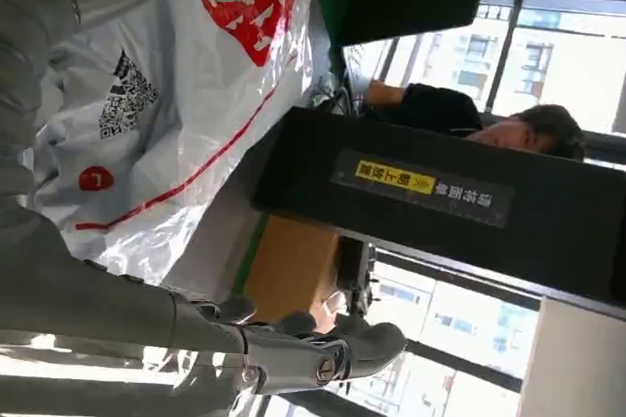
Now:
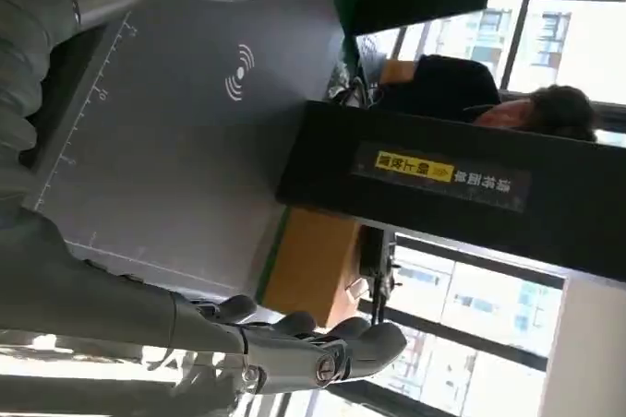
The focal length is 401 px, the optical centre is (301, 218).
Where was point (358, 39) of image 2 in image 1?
[345, 49]
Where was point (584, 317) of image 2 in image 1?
[561, 341]
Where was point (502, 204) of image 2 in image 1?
[482, 218]
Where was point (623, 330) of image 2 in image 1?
[598, 355]
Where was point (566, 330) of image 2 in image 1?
[543, 353]
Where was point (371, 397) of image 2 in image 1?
[347, 415]
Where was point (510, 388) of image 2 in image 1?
[486, 410]
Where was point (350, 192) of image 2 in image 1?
[329, 201]
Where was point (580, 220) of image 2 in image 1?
[560, 238]
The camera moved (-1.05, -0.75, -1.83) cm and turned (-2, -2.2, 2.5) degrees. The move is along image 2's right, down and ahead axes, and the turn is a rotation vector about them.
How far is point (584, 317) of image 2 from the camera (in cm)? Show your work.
In image 1: (561, 341)
Lens distortion: small
Without the rotation = (561, 341) rotated by (2, 2.2, -2.5) degrees = (586, 317)
Shift in x = 586 - 584 = 2 px, too small to triangulate
Depth ~ 234.6 cm
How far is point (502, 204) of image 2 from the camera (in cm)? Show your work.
In image 1: (482, 218)
Lens distortion: small
Without the rotation = (482, 218) rotated by (2, 2.2, -2.5) degrees = (501, 195)
Shift in y = 195 - 204 = -9 px, too small to triangulate
Depth ~ 45.7 cm
